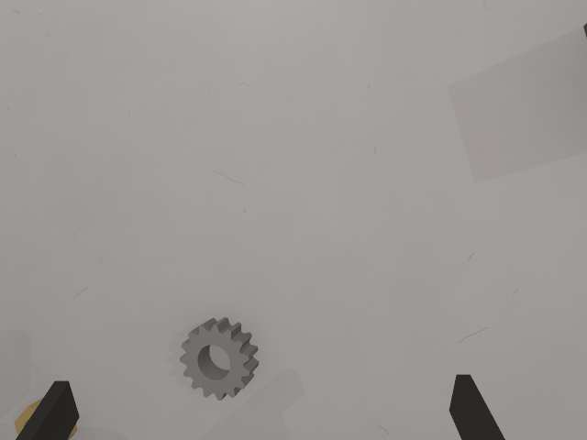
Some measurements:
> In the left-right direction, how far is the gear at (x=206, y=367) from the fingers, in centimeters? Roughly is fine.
left by 3 cm
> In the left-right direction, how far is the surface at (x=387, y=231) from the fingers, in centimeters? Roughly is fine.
right by 5 cm
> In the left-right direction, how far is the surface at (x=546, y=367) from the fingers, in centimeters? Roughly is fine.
right by 10 cm
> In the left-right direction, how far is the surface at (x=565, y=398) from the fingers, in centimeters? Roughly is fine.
right by 11 cm
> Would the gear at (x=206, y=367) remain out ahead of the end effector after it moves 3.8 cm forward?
yes
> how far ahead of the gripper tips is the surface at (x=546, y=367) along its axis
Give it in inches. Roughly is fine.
about 1 in
